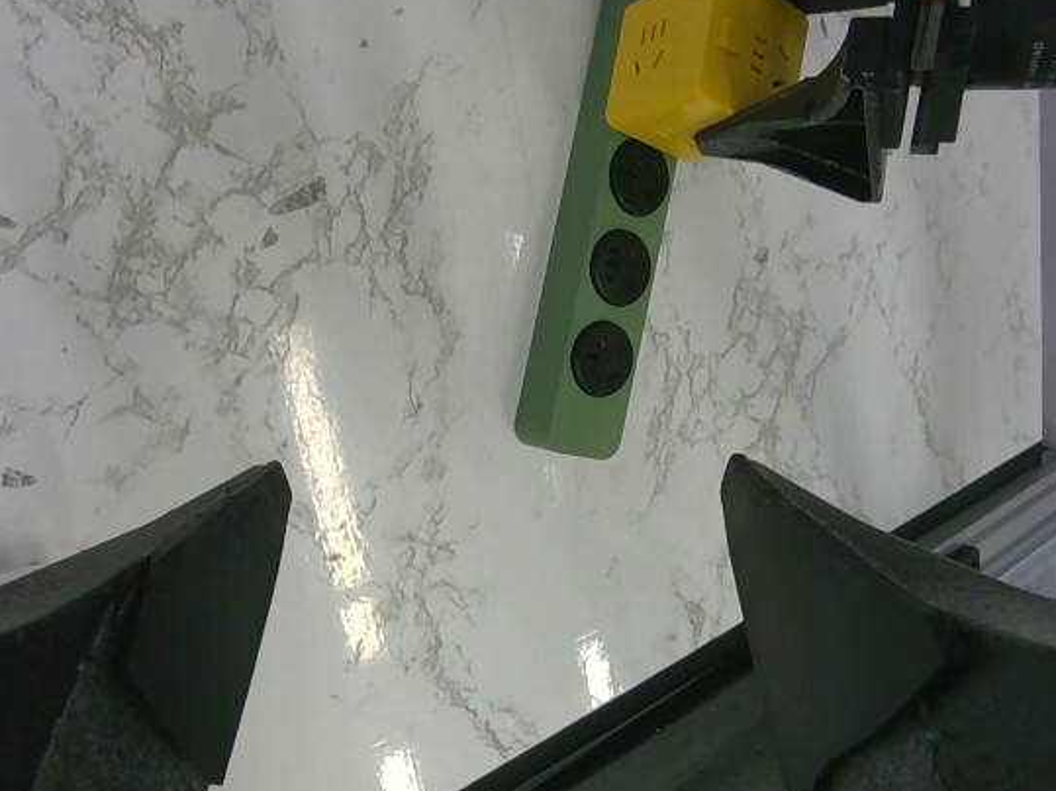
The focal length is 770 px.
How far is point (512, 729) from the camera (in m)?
0.40
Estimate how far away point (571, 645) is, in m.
0.42
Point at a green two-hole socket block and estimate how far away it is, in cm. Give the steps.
Pixel: (620, 181)
Endpoints: (562, 189), (666, 210)
Span in the image = √((666 - 562)² + (210 - 189)²) = 106 px
True span ≈ 5.3 cm
Distance from the camera = focal length × true span / span in the image = 770 × 5.3 / 106 = 38.5 cm
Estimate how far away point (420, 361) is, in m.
0.35
